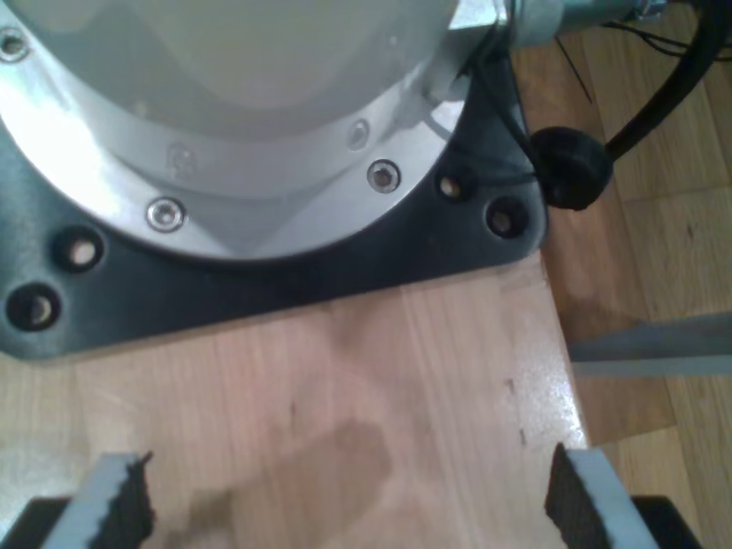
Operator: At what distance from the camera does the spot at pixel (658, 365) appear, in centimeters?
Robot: It's roughly 50.8cm from the lens.
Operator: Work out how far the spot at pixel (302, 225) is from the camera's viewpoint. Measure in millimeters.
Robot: I'd say 155mm.
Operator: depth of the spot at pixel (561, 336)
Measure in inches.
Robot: 7.8in.
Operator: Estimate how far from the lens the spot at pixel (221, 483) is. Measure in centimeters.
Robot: The camera is 17.9cm from the spot at pixel (221, 483).
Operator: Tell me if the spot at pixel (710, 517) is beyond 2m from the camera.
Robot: no
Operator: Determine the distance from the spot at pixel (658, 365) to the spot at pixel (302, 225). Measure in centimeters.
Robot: My estimate is 42.4cm.
